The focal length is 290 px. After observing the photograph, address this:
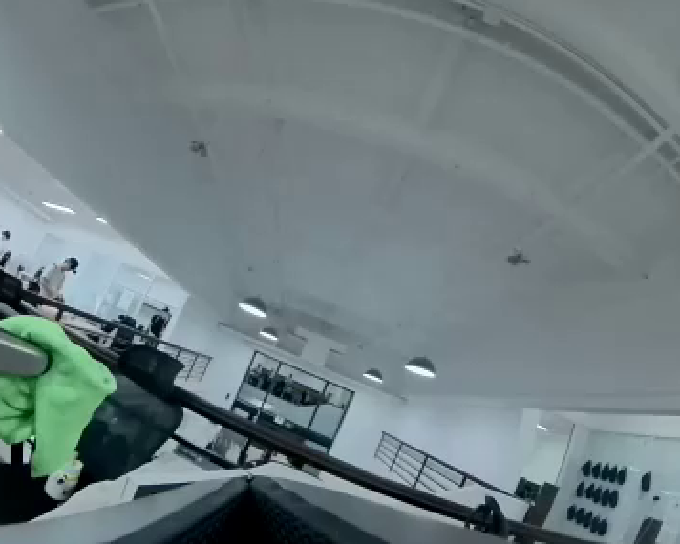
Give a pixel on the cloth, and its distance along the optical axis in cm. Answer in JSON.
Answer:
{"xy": [50, 386], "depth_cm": 14.6}

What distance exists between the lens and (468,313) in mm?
5385

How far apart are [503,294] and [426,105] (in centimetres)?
321.5

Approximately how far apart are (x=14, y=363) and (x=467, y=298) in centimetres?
544.9

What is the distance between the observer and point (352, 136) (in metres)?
3.028

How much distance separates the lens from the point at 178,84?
2532 mm

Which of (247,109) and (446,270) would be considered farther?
(446,270)

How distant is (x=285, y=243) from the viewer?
16.183ft

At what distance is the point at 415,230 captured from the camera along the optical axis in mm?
4042

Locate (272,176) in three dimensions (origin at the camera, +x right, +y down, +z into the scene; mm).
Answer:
(-819, -1250, 3694)

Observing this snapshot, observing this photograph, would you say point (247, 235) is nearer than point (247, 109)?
No

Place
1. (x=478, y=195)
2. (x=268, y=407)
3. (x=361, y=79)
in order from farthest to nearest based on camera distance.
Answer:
(x=268, y=407) > (x=478, y=195) > (x=361, y=79)

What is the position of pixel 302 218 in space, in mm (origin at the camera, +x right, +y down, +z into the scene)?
(-530, -800, 4363)

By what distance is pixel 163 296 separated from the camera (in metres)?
6.759

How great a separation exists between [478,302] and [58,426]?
5492 mm

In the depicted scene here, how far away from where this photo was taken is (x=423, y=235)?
409.2 cm

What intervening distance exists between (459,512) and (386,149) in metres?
3.080

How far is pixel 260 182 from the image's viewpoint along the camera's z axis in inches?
149.15
